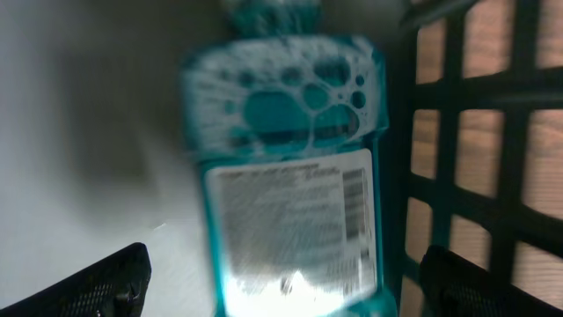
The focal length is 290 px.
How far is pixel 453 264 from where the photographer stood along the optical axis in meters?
0.078

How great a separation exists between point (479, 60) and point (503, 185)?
0.078 meters

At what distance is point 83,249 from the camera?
0.400 ft

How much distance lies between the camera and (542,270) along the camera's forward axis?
0.632 ft

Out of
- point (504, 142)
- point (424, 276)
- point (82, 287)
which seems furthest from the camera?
point (504, 142)

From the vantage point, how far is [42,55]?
107 millimetres

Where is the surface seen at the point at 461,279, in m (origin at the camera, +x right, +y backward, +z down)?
(0.046, -0.074, 0.032)

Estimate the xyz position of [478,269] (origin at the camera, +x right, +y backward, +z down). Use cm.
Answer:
(5.0, -7.2, 2.8)

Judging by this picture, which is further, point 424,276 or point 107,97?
point 107,97

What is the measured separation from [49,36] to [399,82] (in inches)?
6.24

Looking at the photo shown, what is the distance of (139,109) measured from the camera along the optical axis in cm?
11.9

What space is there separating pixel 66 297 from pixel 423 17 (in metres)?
0.184

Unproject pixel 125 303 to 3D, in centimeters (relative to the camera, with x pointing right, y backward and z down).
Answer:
(-4.9, -8.7, 4.4)

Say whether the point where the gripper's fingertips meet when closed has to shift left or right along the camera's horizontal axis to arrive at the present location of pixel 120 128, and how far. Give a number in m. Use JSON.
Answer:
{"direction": "left", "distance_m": 0.067}

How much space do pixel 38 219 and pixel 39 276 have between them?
0.025 metres

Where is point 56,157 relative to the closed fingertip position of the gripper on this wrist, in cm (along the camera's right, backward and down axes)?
(-9.1, -1.9, -3.4)

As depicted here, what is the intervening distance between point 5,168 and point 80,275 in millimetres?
73

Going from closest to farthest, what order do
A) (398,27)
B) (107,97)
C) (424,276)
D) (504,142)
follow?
(424,276) → (107,97) → (398,27) → (504,142)

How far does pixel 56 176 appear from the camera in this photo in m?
0.115

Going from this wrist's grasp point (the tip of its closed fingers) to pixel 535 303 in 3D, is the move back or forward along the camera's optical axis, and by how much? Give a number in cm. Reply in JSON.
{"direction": "back", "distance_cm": 3.7}

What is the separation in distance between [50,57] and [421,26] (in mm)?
171

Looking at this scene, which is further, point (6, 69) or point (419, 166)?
point (419, 166)

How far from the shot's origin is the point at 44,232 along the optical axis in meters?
0.118

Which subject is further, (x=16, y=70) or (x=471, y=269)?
(x=16, y=70)

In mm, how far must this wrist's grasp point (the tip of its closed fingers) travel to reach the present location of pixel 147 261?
48

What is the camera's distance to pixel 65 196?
11.7 centimetres

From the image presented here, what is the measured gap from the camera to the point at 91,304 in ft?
0.238
